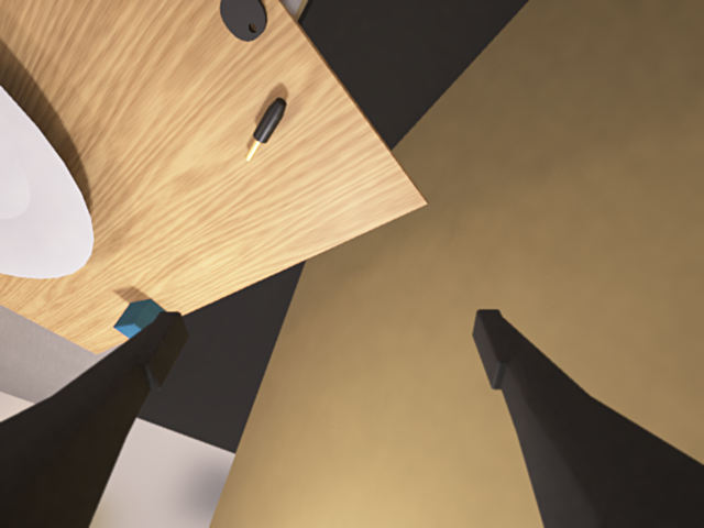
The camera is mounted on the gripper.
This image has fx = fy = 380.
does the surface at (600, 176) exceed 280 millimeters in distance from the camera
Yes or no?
Yes
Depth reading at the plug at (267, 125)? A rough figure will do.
200 millimeters
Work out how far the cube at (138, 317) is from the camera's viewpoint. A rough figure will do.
355 millimeters
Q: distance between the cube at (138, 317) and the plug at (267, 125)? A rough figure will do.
253 millimeters
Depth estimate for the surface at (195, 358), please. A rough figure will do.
2622 millimeters
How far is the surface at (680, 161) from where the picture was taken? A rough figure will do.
339 millimeters
